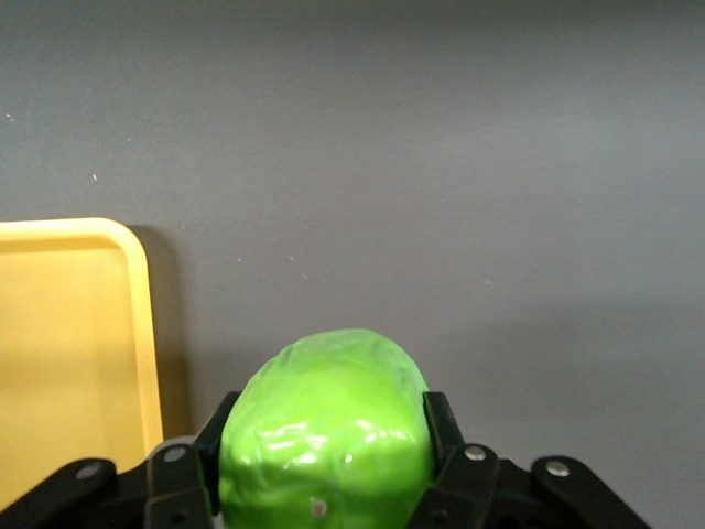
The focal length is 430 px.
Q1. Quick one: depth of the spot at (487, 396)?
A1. 0.366 m

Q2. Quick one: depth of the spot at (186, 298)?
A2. 0.355 m

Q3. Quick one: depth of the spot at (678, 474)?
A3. 0.374 m

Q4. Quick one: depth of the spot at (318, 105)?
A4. 0.347 m

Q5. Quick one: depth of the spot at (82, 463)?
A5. 0.109 m

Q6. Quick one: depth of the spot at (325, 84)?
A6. 0.346 m

